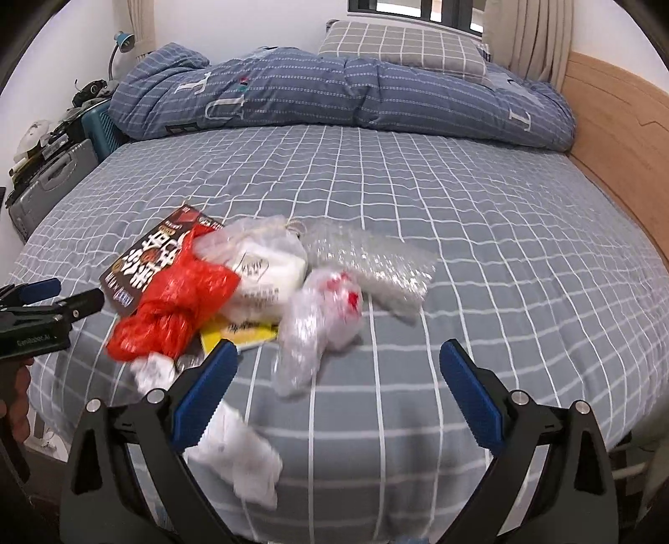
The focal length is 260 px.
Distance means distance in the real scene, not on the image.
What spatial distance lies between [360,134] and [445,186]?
0.340 meters

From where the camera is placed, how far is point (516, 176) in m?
0.526

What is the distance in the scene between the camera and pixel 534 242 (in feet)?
1.057

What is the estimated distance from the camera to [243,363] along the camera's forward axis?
195mm

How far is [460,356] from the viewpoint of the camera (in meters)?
0.095

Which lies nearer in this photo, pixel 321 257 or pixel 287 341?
pixel 287 341

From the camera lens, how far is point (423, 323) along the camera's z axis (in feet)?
0.753

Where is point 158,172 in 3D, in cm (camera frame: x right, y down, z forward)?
(-45.3, -25.0, 48.6)

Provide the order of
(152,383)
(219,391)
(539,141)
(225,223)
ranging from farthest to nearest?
1. (539,141)
2. (225,223)
3. (152,383)
4. (219,391)

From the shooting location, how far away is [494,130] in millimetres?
647

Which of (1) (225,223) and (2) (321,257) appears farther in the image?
(1) (225,223)

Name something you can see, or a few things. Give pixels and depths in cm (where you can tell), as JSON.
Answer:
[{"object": "folded blue quilt", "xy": [335, 96], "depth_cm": 59.3}, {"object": "red plastic bag", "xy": [180, 306], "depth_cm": 16.8}, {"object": "wooden board", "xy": [619, 125]}, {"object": "checked pillow", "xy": [401, 45]}]

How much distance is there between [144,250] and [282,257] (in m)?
0.164

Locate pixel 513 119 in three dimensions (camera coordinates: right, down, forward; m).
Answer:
(0.586, -0.518, 0.609)

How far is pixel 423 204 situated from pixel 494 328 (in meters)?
0.223

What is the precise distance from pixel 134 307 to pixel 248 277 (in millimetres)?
119

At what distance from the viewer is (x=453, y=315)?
0.237 m

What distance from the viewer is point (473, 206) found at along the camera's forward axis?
1.254 ft
